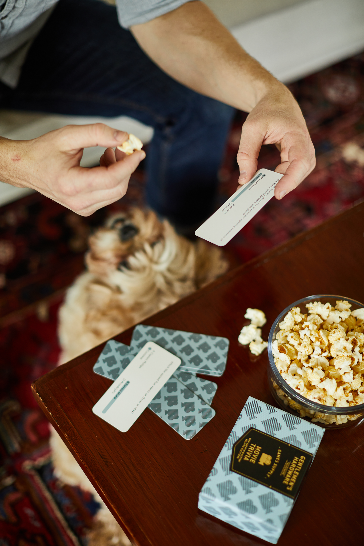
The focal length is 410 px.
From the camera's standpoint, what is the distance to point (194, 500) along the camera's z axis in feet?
1.87

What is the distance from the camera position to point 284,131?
70cm

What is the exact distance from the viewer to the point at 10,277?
4.48 feet

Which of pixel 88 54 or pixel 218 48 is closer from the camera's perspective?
pixel 218 48

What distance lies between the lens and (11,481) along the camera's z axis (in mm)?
1031

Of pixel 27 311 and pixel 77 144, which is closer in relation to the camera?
pixel 77 144

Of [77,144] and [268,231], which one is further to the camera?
[268,231]

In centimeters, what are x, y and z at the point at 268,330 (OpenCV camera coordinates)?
(15, 10, 73)

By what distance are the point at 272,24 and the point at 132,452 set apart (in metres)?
1.56

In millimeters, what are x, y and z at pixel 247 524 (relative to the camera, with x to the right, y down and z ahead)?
(86, 328, 531)

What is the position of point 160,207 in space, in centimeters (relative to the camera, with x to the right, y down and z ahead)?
(-7, -22, 135)

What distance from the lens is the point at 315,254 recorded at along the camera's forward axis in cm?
81

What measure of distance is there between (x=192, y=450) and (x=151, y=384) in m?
0.12

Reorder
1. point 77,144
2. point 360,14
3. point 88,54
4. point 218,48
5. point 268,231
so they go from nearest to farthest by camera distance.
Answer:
point 77,144, point 218,48, point 88,54, point 268,231, point 360,14

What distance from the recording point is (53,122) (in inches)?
48.9

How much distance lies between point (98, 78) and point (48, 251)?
60cm

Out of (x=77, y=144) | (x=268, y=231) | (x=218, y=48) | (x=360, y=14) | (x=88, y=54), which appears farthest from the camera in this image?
(x=360, y=14)

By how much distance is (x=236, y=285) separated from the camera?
78cm

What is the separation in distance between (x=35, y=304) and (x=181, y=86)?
2.62 feet

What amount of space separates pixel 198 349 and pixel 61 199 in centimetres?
35

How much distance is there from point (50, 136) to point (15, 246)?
884mm

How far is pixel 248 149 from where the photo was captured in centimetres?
69

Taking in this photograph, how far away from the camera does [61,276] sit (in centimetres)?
136
